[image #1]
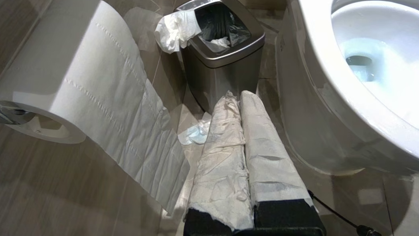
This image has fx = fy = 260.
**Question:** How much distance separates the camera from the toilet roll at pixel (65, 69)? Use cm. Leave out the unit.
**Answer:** 17.8

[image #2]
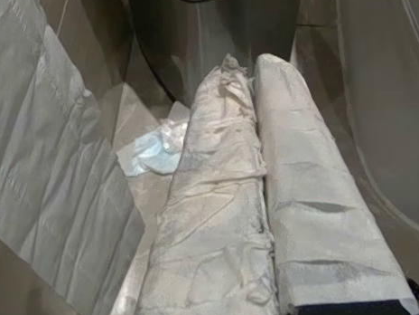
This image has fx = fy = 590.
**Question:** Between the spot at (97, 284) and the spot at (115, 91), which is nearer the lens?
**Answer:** spot at (97, 284)

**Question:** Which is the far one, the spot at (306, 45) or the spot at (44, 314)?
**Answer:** spot at (306, 45)

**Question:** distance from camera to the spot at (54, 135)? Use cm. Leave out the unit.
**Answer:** 30.0

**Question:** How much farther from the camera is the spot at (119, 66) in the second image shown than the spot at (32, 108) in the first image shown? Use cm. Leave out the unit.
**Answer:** 71.9

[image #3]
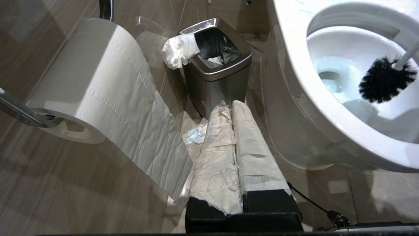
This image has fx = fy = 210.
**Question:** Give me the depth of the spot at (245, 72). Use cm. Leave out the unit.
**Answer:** 67.3

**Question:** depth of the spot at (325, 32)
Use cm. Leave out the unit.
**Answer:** 57.0

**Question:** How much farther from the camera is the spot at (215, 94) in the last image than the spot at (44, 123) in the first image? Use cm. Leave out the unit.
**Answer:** 50.3

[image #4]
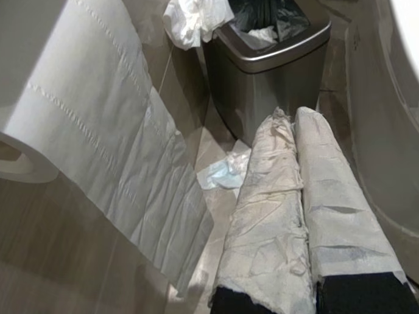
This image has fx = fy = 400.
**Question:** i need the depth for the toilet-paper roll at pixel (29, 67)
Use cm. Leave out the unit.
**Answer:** 18.5

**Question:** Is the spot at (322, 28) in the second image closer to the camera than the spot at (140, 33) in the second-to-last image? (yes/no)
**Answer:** No

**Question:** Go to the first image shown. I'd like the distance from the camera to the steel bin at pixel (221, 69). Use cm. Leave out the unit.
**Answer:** 64.2

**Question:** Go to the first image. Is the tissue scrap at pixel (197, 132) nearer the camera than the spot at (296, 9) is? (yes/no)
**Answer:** No

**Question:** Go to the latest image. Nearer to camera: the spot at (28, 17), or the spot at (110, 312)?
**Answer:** spot at (28, 17)

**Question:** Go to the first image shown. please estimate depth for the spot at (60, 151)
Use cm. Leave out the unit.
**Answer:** 31.9

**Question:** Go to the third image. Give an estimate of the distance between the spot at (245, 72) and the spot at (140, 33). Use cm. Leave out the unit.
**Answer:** 34.3

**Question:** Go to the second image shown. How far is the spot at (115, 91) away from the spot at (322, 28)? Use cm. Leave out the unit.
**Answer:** 35.5

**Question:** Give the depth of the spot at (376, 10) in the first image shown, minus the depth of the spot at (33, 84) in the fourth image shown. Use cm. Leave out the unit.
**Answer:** 38.9

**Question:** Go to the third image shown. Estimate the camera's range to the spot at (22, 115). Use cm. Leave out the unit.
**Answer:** 15.5

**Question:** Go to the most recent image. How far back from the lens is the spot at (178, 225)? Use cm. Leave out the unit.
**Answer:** 37.7

